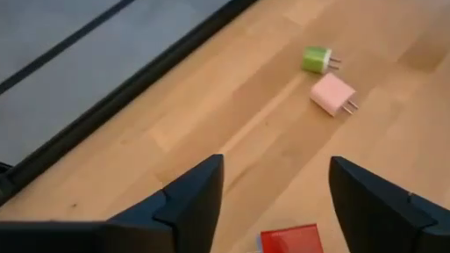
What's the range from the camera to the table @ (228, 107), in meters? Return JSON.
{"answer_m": 0.395}
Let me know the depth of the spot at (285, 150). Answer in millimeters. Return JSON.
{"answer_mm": 358}
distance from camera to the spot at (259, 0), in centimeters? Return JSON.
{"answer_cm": 47.5}
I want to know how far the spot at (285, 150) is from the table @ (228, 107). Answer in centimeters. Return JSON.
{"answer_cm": 9.8}
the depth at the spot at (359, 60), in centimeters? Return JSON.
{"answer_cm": 40.0}
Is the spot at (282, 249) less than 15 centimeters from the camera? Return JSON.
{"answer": false}
